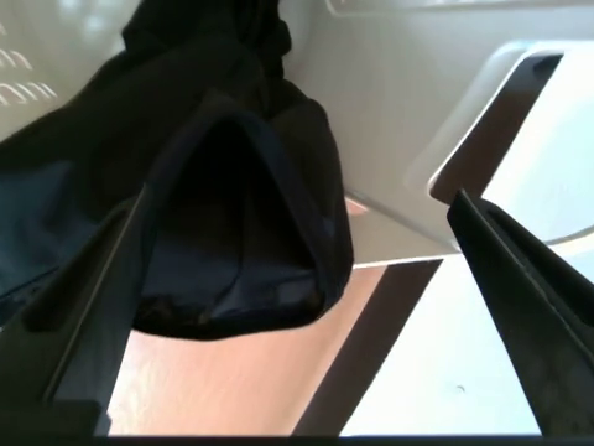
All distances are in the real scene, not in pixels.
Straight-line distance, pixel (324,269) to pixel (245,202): 5.1 cm.
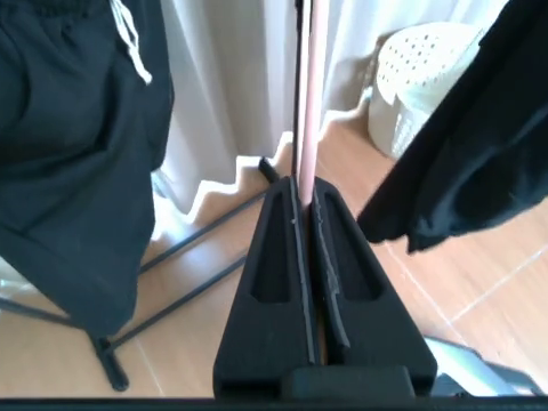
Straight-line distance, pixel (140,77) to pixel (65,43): 18.3 cm.
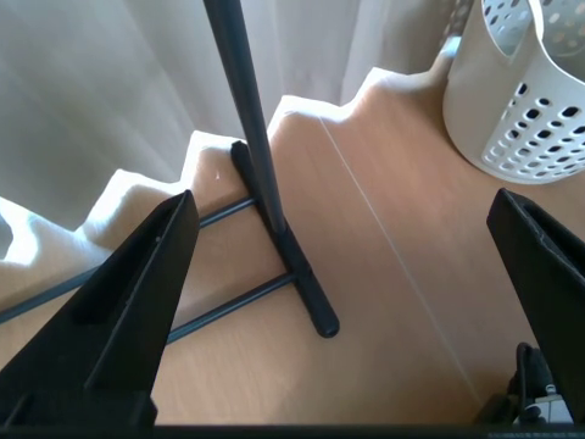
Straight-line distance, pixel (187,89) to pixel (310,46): 21.5 cm.
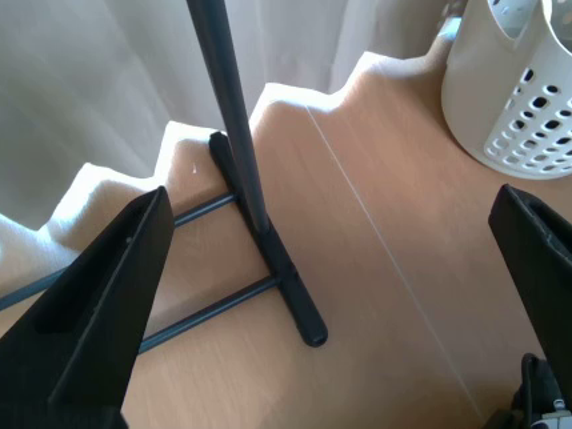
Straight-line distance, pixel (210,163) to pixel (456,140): 45.3 cm.
